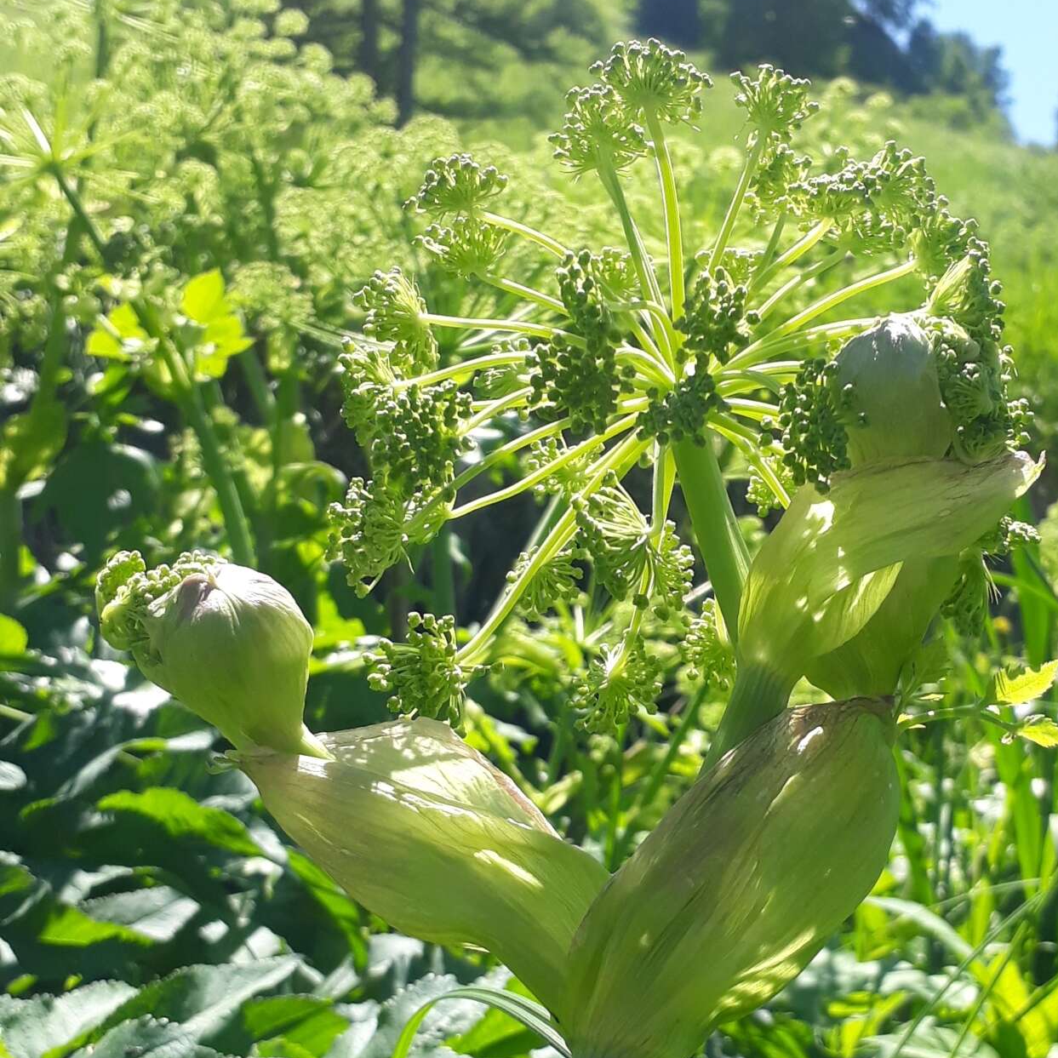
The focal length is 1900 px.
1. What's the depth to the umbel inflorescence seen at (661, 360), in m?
0.384 m
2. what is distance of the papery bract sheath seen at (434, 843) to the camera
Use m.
0.353 m
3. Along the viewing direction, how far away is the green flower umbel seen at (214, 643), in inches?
13.9 in
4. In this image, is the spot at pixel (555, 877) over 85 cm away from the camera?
no
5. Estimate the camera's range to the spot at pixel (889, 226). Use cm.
38.9 cm
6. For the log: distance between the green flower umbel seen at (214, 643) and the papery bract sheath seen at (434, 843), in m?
0.055 m
